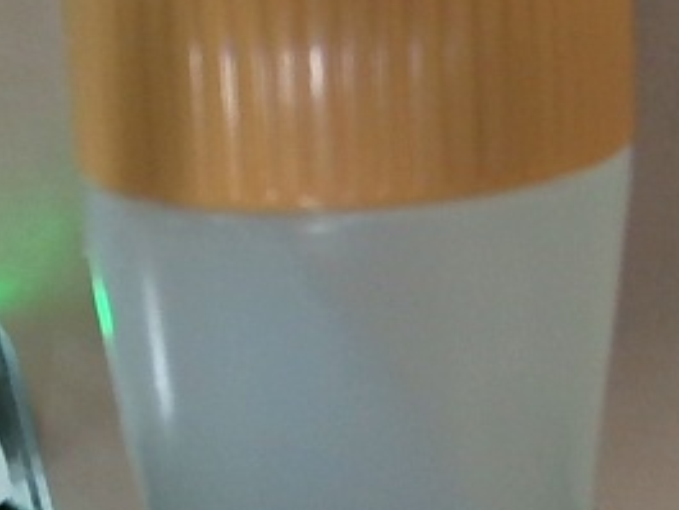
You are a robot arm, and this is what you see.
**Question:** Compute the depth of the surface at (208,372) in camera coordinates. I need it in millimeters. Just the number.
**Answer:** 86

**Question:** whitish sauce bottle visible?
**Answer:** yep

